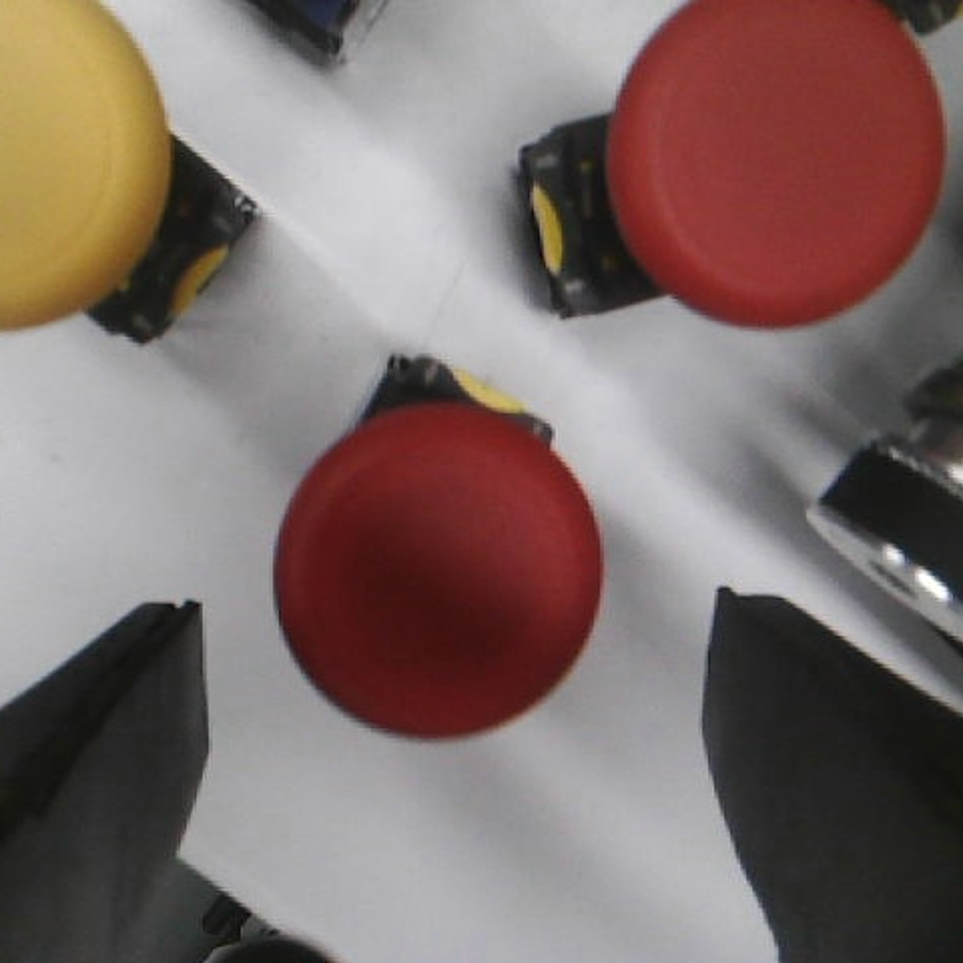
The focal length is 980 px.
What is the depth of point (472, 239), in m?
0.183
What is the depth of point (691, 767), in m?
0.198
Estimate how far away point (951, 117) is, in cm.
18.5
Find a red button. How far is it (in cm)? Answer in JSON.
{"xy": [438, 556], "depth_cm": 11.2}
